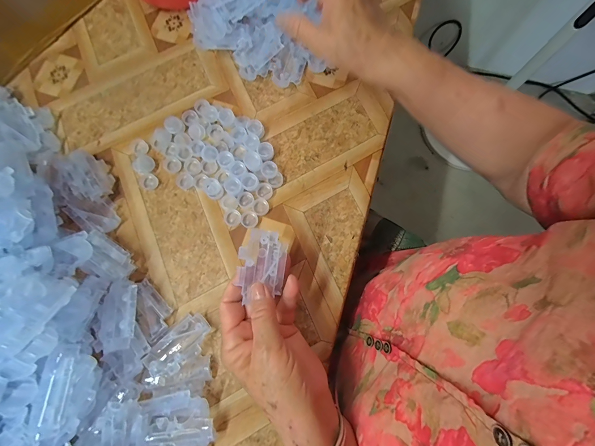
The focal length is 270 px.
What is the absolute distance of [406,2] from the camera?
0.414 metres

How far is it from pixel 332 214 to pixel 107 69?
1.244 ft

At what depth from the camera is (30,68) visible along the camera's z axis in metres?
0.386

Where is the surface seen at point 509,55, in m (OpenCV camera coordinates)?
(1.118, -0.881, 1.439)

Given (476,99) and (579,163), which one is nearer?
(579,163)

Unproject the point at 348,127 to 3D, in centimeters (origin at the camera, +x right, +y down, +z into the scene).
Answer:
(6.8, -12.7, 36.2)

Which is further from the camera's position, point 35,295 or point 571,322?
point 35,295

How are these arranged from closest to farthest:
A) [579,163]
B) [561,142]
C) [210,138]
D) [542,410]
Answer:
1. [542,410]
2. [579,163]
3. [561,142]
4. [210,138]

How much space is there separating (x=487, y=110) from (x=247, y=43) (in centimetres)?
30.3

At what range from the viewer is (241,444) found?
0.279 meters

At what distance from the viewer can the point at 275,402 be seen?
0.207 metres

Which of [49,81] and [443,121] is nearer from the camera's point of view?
[443,121]

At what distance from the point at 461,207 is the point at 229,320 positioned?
1186 mm

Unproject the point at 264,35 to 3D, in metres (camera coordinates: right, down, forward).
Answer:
(-0.045, -0.258, 0.376)

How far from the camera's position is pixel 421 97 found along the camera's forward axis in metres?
0.287

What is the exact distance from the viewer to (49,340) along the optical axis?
22.7 centimetres

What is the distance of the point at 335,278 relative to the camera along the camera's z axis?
315mm

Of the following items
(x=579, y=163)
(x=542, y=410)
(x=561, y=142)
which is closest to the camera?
(x=542, y=410)

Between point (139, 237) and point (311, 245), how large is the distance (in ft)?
0.683

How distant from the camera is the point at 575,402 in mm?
141

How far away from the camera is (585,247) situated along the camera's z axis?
0.601 ft

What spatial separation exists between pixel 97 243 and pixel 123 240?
3.2 cm

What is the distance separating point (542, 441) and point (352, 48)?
322 millimetres
